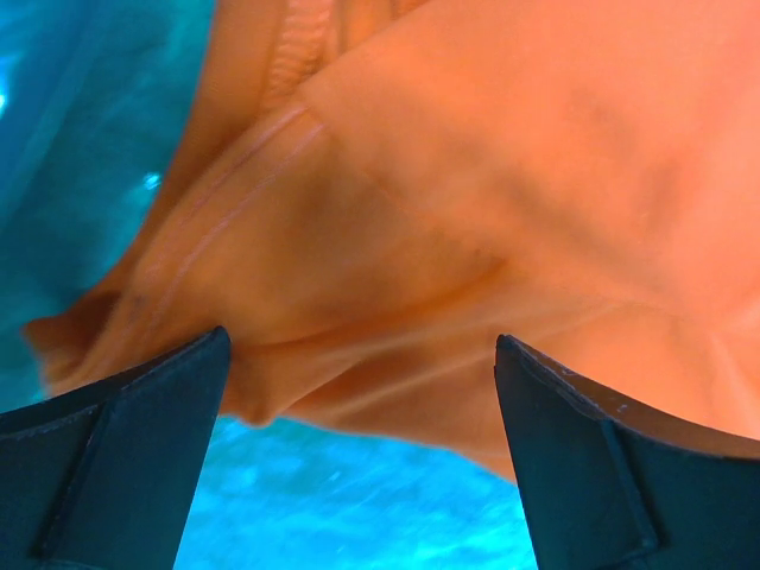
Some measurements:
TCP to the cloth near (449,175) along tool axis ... 4 cm.
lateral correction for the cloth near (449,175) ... Right.
